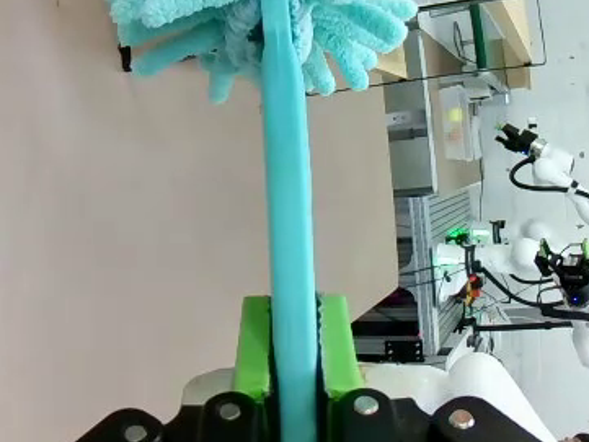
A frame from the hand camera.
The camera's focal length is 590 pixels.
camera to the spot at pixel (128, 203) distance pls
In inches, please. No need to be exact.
21 in.
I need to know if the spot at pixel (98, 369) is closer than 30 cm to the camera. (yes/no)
No.
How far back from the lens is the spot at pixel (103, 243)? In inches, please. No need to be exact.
20 in.
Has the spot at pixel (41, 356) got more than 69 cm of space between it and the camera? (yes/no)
No.
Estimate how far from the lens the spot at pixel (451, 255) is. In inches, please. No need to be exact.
87 in.
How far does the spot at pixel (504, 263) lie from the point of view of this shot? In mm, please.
2152 mm.
